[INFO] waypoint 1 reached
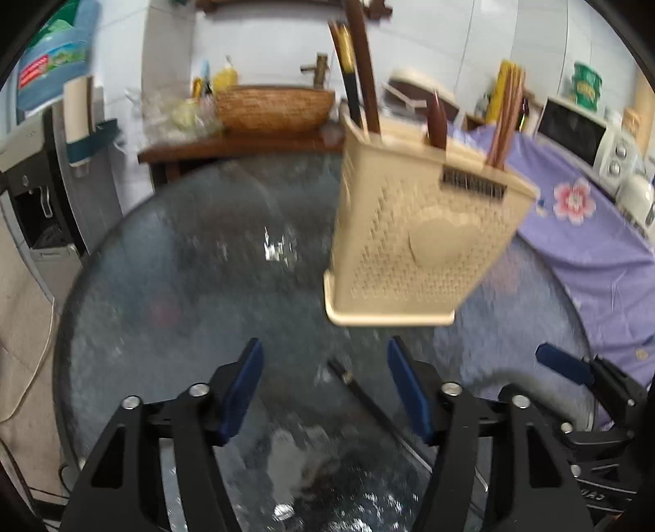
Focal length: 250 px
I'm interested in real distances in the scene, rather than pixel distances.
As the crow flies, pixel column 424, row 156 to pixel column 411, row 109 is 29.3 inches.
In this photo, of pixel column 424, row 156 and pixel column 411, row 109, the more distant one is pixel column 411, row 109.
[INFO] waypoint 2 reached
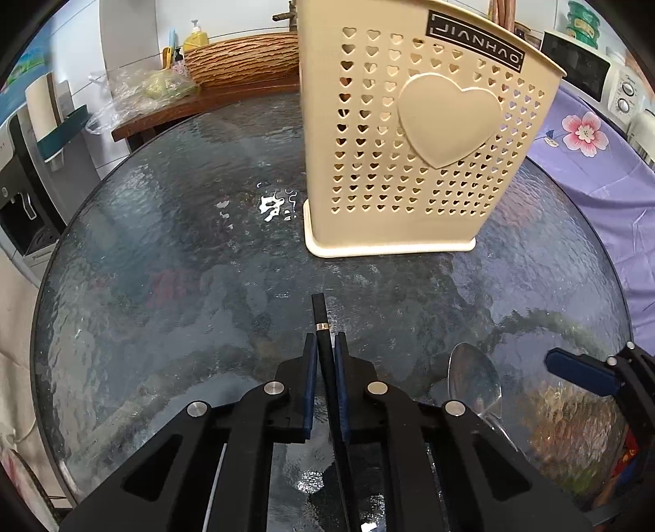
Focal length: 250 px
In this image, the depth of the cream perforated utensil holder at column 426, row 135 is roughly 3.8 inches.
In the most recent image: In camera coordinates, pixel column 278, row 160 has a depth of 9.6 inches.
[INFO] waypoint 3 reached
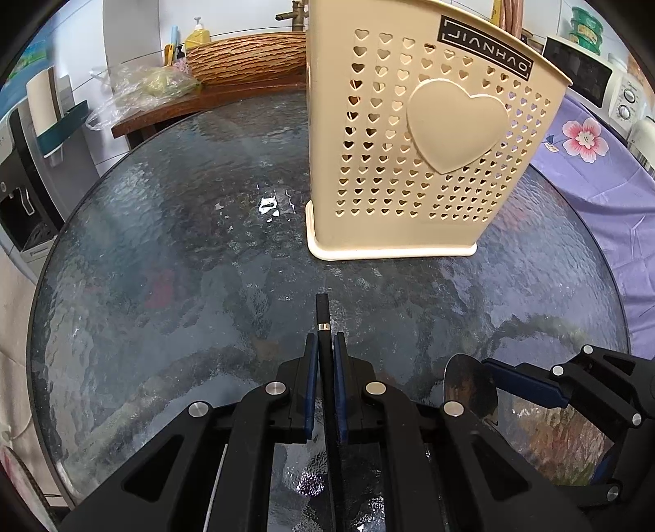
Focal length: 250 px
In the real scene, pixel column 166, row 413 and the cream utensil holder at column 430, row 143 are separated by 7.6 inches, point to point.
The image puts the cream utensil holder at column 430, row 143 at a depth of 3.8 inches.
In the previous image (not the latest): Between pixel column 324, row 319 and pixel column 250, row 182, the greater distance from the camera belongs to pixel column 250, row 182.
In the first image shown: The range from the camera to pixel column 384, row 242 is 6.2 inches.
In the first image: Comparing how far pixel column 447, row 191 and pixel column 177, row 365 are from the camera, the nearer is pixel column 447, row 191.
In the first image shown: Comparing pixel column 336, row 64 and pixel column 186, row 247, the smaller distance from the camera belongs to pixel column 186, row 247.
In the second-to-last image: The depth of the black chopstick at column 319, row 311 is 5.4 inches.
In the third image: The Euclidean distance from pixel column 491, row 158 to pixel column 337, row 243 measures 4.2 inches.
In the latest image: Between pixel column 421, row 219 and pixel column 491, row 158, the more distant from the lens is pixel column 421, row 219.
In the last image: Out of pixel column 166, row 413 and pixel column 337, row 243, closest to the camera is pixel column 166, row 413.
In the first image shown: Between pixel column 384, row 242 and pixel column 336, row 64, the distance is 40.9 inches.
